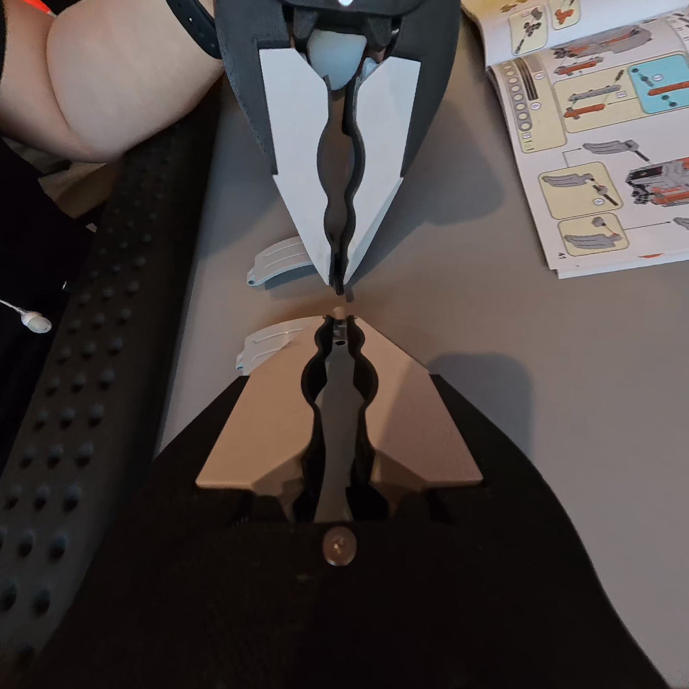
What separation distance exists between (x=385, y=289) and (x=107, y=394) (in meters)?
0.18

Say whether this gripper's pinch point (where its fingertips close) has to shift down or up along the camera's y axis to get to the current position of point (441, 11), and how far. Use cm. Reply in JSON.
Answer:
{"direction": "up", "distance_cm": 11.1}

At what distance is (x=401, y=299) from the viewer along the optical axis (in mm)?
171

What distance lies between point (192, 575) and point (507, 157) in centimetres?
24.9

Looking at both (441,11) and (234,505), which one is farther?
(441,11)

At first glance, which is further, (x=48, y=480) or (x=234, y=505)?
(x=48, y=480)

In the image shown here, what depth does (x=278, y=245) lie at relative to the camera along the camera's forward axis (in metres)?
0.19

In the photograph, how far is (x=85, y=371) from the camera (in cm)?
18.5

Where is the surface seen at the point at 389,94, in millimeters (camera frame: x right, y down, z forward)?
(19, -104, 120)

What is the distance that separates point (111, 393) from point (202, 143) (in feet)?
0.75

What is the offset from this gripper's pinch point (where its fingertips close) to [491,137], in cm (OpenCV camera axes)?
(10.1, -12.8, 4.4)

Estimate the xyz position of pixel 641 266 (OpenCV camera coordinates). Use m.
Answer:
(0.147, -0.039, 0.143)

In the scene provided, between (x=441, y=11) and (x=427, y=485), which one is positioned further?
(x=441, y=11)

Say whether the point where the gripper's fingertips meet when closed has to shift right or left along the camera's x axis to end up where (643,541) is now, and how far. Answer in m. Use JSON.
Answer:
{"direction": "right", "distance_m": 0.115}

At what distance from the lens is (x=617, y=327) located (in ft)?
0.45

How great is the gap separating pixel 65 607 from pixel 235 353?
141 mm

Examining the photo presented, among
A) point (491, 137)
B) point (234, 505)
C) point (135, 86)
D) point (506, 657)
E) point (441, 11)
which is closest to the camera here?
point (506, 657)

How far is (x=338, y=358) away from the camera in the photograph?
0.552ft

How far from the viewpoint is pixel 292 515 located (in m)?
0.14

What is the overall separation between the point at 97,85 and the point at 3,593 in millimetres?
343

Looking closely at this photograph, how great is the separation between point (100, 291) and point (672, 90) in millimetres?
389

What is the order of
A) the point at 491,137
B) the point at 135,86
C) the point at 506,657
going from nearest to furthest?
the point at 506,657 → the point at 491,137 → the point at 135,86

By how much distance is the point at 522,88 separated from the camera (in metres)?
0.19

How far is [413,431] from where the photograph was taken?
7.6cm

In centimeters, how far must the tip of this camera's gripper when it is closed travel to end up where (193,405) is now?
11.1

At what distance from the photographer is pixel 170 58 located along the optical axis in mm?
217

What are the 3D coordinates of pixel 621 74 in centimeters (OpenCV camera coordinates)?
(17.2, -16.7, 17.9)
